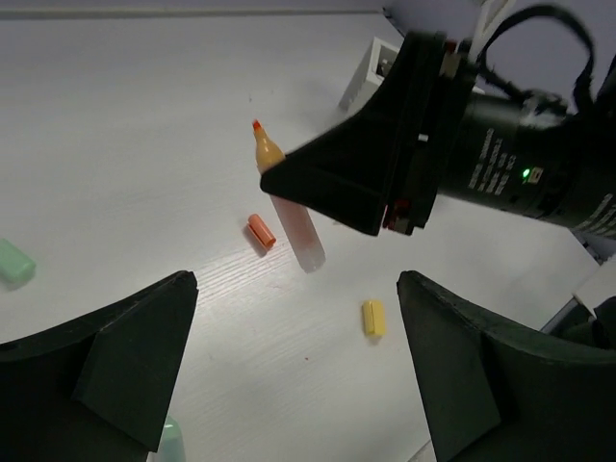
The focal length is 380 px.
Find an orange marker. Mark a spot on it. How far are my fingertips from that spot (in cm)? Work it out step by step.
Where the fingertips would meet: at (296, 277), depth ≈ 14.9 cm
Orange marker: at (257, 226), depth ≈ 43.9 cm
Forward = object depth - fingertip depth = 43.9 - 14.9 = 29.0 cm
Right of the fingertips ≈ -5.6 cm
Down from the fingertips ≈ -2.8 cm
Distance = √(forward² + right² + down²) = √(29.0² + (-5.6)² + (-2.8)²) = 29.7 cm
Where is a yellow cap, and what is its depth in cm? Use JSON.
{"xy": [270, 154], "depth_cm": 23.2}
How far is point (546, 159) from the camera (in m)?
0.173
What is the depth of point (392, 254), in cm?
51.3
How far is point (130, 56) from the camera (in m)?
0.522
